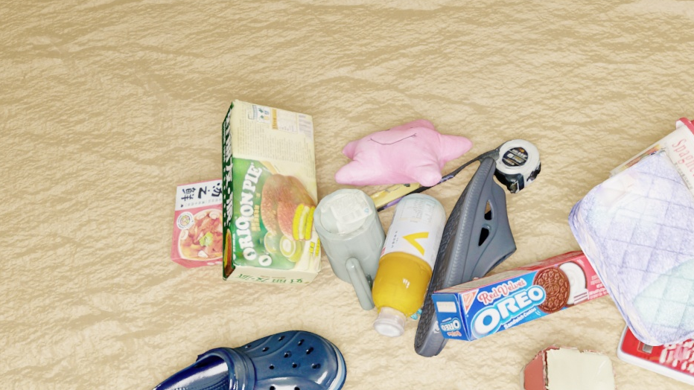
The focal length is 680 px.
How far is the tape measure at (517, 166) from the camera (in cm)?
93.6
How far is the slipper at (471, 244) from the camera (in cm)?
83.9
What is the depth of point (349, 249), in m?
0.819
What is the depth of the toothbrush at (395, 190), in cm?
93.3
